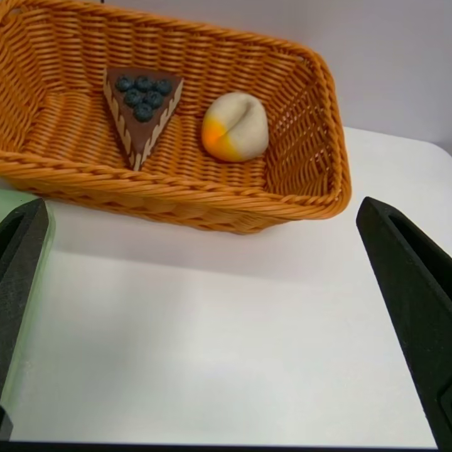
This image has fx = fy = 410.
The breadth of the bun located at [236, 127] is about 5.9cm.
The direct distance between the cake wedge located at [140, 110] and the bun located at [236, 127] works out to 8.9cm.
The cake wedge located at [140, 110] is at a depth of 33.7cm.
